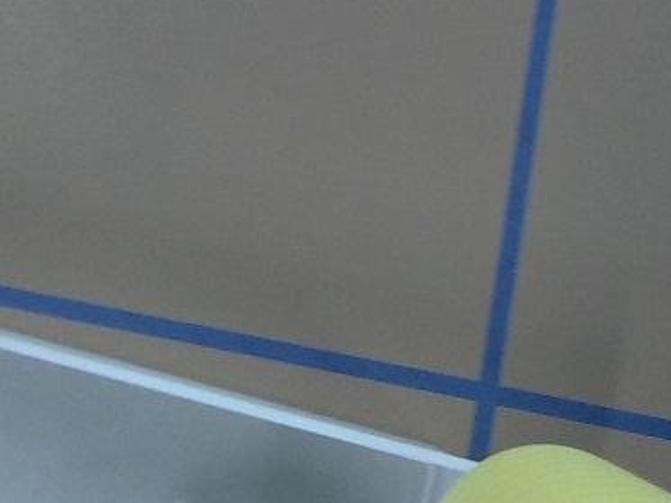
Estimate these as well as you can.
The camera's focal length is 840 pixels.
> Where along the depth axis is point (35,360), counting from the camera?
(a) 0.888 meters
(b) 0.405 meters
b
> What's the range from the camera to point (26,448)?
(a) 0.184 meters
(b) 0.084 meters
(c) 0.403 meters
c
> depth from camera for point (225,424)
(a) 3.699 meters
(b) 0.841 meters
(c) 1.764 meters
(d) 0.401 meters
d
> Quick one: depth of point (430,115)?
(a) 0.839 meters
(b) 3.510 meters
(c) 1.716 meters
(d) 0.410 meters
d
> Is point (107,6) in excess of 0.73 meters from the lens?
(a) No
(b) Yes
a
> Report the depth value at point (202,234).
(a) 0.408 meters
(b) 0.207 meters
a
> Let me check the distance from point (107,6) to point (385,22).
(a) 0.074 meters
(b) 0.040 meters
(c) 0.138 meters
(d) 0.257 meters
c
